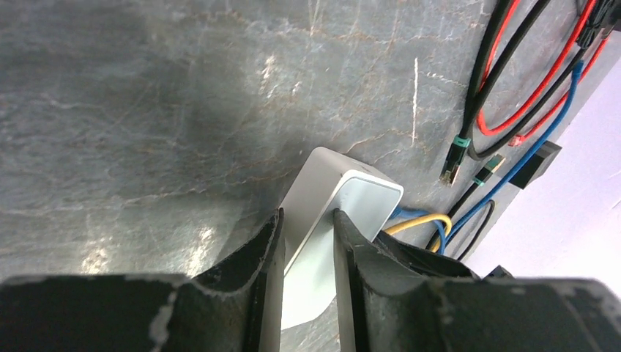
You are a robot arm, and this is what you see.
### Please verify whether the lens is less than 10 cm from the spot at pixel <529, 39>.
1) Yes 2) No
2) No

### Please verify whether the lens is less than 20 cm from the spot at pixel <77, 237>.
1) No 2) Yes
2) Yes

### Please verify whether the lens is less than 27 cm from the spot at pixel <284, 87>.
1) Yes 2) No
1) Yes

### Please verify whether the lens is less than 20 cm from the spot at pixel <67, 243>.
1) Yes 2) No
1) Yes

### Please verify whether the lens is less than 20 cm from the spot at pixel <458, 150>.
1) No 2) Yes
1) No

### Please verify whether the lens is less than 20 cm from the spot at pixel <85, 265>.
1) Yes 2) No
1) Yes

